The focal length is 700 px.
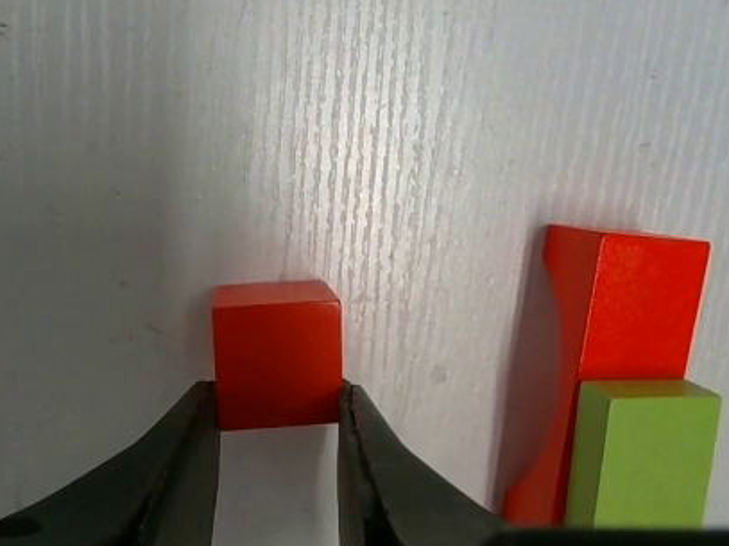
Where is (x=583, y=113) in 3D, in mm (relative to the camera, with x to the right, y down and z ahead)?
(49, -36, 165)

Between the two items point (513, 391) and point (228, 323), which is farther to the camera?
point (513, 391)

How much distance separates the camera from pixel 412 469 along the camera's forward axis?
0.321ft

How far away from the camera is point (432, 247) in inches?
6.40

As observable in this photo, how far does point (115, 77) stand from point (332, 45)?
4.6 centimetres

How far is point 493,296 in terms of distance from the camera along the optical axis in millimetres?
167

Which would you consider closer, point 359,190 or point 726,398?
point 359,190

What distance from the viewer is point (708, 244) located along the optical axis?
15.1 cm

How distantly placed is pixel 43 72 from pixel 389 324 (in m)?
0.091

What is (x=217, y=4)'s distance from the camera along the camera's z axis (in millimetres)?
145

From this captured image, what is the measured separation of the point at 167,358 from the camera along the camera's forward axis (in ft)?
0.503

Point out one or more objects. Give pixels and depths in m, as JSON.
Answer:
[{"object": "green block", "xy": [649, 453], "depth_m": 0.140}, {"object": "red bar", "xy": [624, 315], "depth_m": 0.149}, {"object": "red cube", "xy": [276, 341], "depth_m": 0.134}]

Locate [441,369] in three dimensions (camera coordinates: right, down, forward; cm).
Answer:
(1.8, 2.3, 16.7)

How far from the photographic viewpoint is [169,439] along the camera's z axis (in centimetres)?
10.7

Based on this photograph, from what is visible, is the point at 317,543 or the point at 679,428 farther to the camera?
the point at 317,543

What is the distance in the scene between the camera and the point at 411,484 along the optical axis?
0.092 metres

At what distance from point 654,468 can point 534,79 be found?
0.284 ft

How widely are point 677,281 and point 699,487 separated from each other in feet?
0.138
